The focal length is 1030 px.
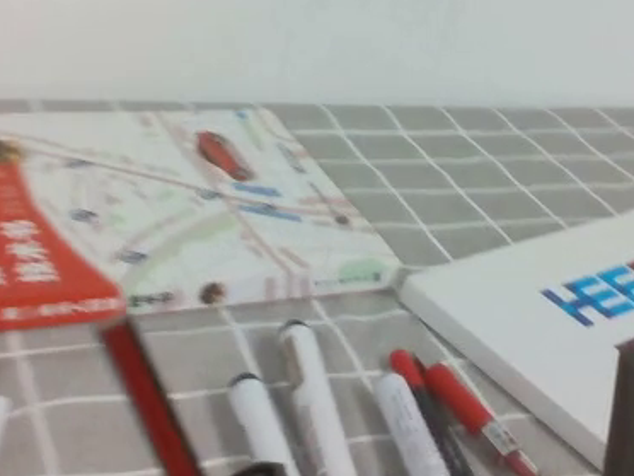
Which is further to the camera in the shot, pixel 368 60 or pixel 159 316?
pixel 368 60

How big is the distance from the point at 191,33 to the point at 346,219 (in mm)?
190

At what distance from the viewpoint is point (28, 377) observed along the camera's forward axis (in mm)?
417

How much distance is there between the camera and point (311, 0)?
67.7cm

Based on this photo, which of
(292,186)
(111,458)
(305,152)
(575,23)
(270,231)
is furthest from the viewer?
(575,23)

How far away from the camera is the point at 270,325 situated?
482mm

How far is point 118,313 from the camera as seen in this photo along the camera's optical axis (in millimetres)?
460

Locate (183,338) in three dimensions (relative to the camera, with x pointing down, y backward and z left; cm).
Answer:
(4.5, -45.9, 5.9)

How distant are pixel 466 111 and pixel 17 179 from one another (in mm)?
356

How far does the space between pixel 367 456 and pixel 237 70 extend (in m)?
0.340

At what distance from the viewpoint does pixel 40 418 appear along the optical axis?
1.304 feet

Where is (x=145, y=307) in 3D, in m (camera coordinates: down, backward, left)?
(0.031, -0.465, 0.077)

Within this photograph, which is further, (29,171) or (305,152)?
(305,152)

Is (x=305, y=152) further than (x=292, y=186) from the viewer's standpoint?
Yes

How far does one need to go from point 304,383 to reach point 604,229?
244mm

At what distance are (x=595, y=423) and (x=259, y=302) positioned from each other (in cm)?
16.0

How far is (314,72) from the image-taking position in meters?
0.707

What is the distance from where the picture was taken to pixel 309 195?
562 mm

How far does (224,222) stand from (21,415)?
15.8cm

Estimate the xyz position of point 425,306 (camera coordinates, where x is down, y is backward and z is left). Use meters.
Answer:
(0.033, -0.504, -0.053)

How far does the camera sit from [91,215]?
499mm

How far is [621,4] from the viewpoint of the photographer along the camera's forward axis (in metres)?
0.778

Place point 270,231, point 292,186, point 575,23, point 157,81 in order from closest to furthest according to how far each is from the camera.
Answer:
point 270,231
point 292,186
point 157,81
point 575,23
